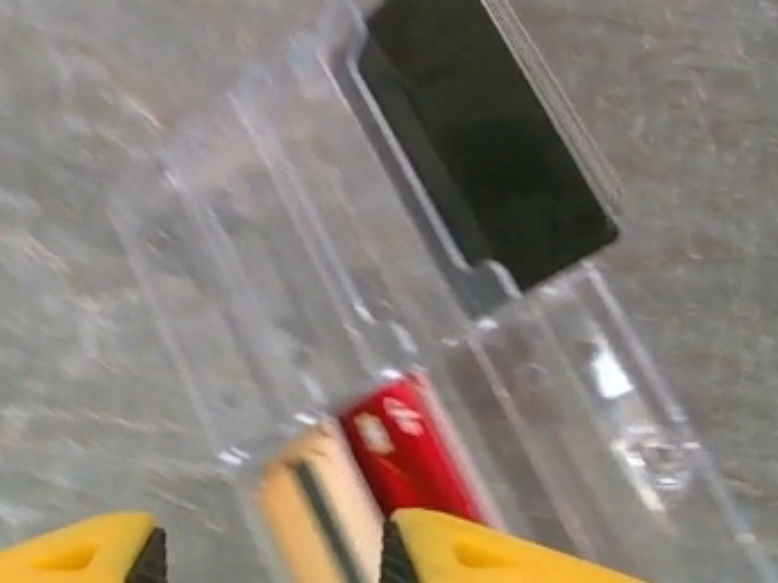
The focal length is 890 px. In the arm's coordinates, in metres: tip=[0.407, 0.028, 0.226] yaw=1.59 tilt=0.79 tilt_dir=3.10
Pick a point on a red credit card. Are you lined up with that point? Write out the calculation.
Red credit card: at (411, 454)
Spot straight below the gripper: (234, 535)
Error right in the picture ≈ 0.047 m
Error up in the picture ≈ 0.022 m
Picture right, in the arm's axes = (cos(yaw), sin(yaw)) = (cos(1.59), sin(1.59)) = (-0.019, 1.000)
Picture up, in the arm's axes = (-sin(yaw), cos(yaw)) = (-1.000, -0.019)
Move = error right × picture right + error up × picture up = 0.047 × (-0.019, 1.000) + 0.022 × (-1.000, -0.019) = (-0.023, 0.047) m
Target = tip + move = (0.407, 0.028) + (-0.023, 0.047) = (0.384, 0.075) m
Length of the move = √((-0.023)² + 0.047²) = 0.052 m
Lined up (within 0.02 m)? 0.052 ≥ 0.02, so no
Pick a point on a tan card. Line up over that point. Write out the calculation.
Tan card: at (320, 552)
Spot straight below the gripper: (234, 535)
Error right in the picture ≈ 0.025 m
Error up in the picture ≈ -0.004 m
Picture right, in the arm's axes = (cos(yaw), sin(yaw)) = (cos(1.59), sin(1.59)) = (-0.019, 1.000)
Picture up, in the arm's axes = (-sin(yaw), cos(yaw)) = (-1.000, -0.019)
Move = error right × picture right + error up × picture up = 0.025 × (-0.019, 1.000) + (-0.004) × (-1.000, -0.019) = (0.004, 0.025) m
Target = tip + move = (0.407, 0.028) + (0.004, 0.025) = (0.411, 0.053) m
Length of the move = √(0.004² + 0.025²) = 0.025 m
Lined up before the move (within 0.02 m)? 0.025 ≥ 0.02, so no
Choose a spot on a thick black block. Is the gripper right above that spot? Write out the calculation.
Thick black block: at (488, 114)
Spot straight below the gripper: (234, 535)
Error right in the picture ≈ 0.063 m
Error up in the picture ≈ 0.105 m
Picture right, in the arm's axes = (cos(yaw), sin(yaw)) = (cos(1.59), sin(1.59)) = (-0.019, 1.000)
Picture up, in the arm's axes = (-sin(yaw), cos(yaw)) = (-1.000, -0.019)
Move = error right × picture right + error up × picture up = 0.063 × (-0.019, 1.000) + 0.105 × (-1.000, -0.019) = (-0.106, 0.061) m
Target = tip + move = (0.407, 0.028) + (-0.106, 0.061) = (0.301, 0.089) m
Length of the move = √((-0.106)² + 0.061²) = 0.122 m
Lined up (within 0.02 m)? 0.122 ≥ 0.02, so no
